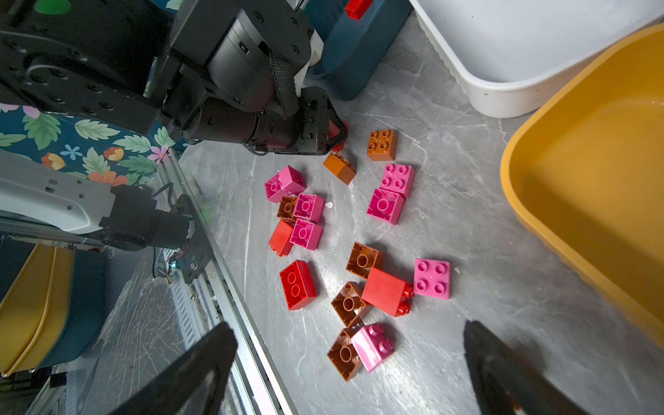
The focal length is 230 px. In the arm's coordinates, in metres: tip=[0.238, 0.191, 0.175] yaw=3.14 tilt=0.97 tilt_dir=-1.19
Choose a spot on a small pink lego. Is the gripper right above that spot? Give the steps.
Small pink lego: at (374, 348)
Spot straight below the gripper: (426, 322)
Offset right in the picture ≈ -0.045 m
Offset up in the picture ≈ -0.021 m
Picture right, in the arm's axes = (cos(yaw), sin(yaw)) = (cos(3.14), sin(3.14)) = (-1.000, 0.002)
Picture up, in the arm's axes = (-sin(yaw), cos(yaw)) = (-0.002, -1.000)
Move = offset right · picture right + offset up · picture up = -0.045 · (-1.000, 0.002) + (-0.021) · (-0.002, -1.000) = (0.045, 0.021) m
Target = tip + move = (0.238, 0.191) + (0.045, 0.021) = (0.283, 0.212) m
Distance to move = √(0.045² + 0.021²) = 0.050 m
Lined up (within 0.02 m)? 0.050 ≥ 0.02, so no
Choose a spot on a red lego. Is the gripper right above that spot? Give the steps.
Red lego: at (386, 290)
Spot straight below the gripper: (426, 322)
Offset right in the picture ≈ -0.029 m
Offset up in the picture ≈ 0.026 m
Picture right, in the arm's axes = (cos(yaw), sin(yaw)) = (cos(3.14), sin(3.14)) = (-1.000, 0.002)
Picture up, in the arm's axes = (-sin(yaw), cos(yaw)) = (-0.002, -1.000)
Move = offset right · picture right + offset up · picture up = -0.029 · (-1.000, 0.002) + 0.026 · (-0.002, -1.000) = (0.029, -0.026) m
Target = tip + move = (0.238, 0.191) + (0.029, -0.026) = (0.267, 0.165) m
Distance to move = √(0.029² + (-0.026)²) = 0.039 m
Lined up (within 0.02 m)? 0.039 ≥ 0.02, so no
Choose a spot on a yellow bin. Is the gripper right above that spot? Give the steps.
Yellow bin: at (582, 167)
Spot straight below the gripper: (426, 322)
Offset right in the picture ≈ 0.146 m
Offset up in the picture ≈ 0.116 m
Picture right, in the arm's axes = (cos(yaw), sin(yaw)) = (cos(3.14), sin(3.14)) = (-1.000, 0.002)
Picture up, in the arm's axes = (-sin(yaw), cos(yaw)) = (-0.002, -1.000)
Move = offset right · picture right + offset up · picture up = 0.146 · (-1.000, 0.002) + 0.116 · (-0.002, -1.000) = (-0.146, -0.116) m
Target = tip + move = (0.238, 0.191) + (-0.146, -0.116) = (0.092, 0.075) m
Distance to move = √((-0.146)² + (-0.116)²) = 0.186 m
Lined up (within 0.02 m)? 0.186 ≥ 0.02, so no
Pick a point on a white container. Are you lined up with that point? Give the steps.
White container: at (513, 48)
Spot straight below the gripper: (426, 322)
Offset right in the picture ≈ 0.131 m
Offset up in the picture ≈ 0.265 m
Picture right, in the arm's axes = (cos(yaw), sin(yaw)) = (cos(3.14), sin(3.14)) = (-1.000, 0.002)
Picture up, in the arm's axes = (-sin(yaw), cos(yaw)) = (-0.002, -1.000)
Move = offset right · picture right + offset up · picture up = 0.131 · (-1.000, 0.002) + 0.265 · (-0.002, -1.000) = (-0.132, -0.265) m
Target = tip + move = (0.238, 0.191) + (-0.132, -0.265) = (0.106, -0.074) m
Distance to move = √((-0.132)² + (-0.265)²) = 0.296 m
Lined up (within 0.02 m)? 0.296 ≥ 0.02, so no
